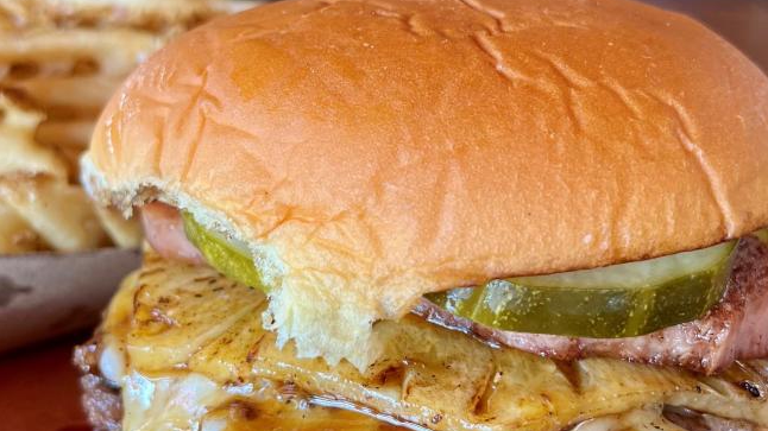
Prompt: Q: distance between the pickle slice located at [600, 296] and the grilled pineapple slice located at [420, 365] in centimetres? No need to be exact.
Response: 3 centimeters

Prompt: Out of the grilled pineapple slice located at [420, 365] and pixel [95, 240], which one is the farther away?
Response: pixel [95, 240]

Prompt: Measure how far the toasted bun located at [451, 143] and the hamburger located at [425, 340] are from each other. In centimetres, please. No need to be exact.
Response: 3 centimeters

Prompt: Tell me how far into the scene the toasted bun located at [451, 143] sits, measured from the camera. In centimetres, please. No need to be exact.
Response: 22 centimeters

Prompt: For this image, determine the depth of the hamburger. In centimetres, please. No need to be exact.
Response: 23 centimeters

Prompt: Looking at this photo, what's the depth of pixel [169, 93] in centimetres? No need to be exact.
Response: 24 centimeters

Prompt: How far from the camera would you say the pickle slice located at [600, 296] is in centimetres? No need to be exact.
Response: 22 centimeters

